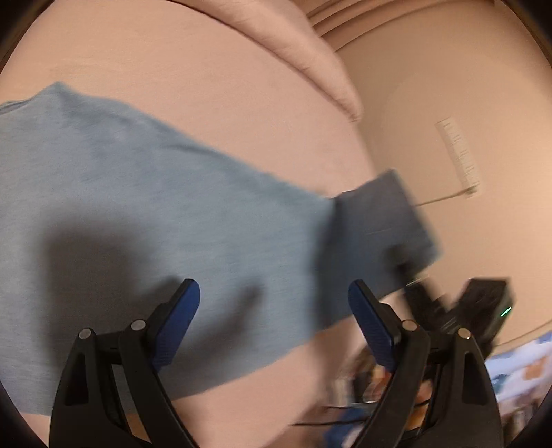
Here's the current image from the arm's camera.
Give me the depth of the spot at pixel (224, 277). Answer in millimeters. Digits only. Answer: 148
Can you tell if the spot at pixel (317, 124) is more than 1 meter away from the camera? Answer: Nope
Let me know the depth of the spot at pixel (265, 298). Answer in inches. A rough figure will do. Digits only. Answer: 7
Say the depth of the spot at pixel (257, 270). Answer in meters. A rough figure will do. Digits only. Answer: 0.18
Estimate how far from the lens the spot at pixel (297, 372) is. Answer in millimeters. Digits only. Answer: 168
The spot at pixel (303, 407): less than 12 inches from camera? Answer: Yep
